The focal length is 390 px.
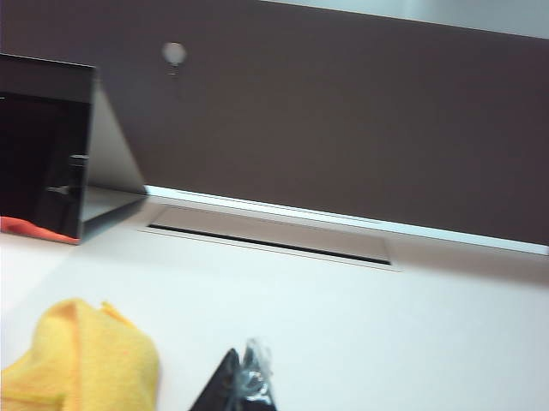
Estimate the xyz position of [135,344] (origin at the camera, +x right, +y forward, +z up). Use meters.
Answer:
(-0.109, 0.297, -0.106)

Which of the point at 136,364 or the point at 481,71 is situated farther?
the point at 481,71

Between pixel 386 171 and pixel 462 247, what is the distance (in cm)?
18.6

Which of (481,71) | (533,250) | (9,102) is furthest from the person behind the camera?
(533,250)

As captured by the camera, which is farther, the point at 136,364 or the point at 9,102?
the point at 9,102

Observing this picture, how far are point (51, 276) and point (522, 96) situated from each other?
0.689 metres

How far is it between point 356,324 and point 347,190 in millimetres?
296

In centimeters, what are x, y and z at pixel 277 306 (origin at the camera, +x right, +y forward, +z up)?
(-0.2, 43.8, -11.5)

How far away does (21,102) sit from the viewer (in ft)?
1.653

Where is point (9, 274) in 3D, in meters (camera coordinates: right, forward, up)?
(-0.297, 0.431, -0.077)

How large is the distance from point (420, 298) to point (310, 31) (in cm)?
41.4

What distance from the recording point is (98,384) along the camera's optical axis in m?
0.245

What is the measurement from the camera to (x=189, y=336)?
37.2 cm

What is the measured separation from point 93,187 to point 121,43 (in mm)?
244

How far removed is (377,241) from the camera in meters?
0.647

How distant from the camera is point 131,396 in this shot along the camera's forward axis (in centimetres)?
25.3

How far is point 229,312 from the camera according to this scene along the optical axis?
1.367 ft

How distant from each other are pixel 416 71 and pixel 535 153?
23.6cm

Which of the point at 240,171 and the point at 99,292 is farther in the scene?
the point at 240,171

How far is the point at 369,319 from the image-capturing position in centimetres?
43.6

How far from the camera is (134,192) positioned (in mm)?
695

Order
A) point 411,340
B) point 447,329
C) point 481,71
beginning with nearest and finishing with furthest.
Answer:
1. point 411,340
2. point 447,329
3. point 481,71

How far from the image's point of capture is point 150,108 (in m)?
0.653
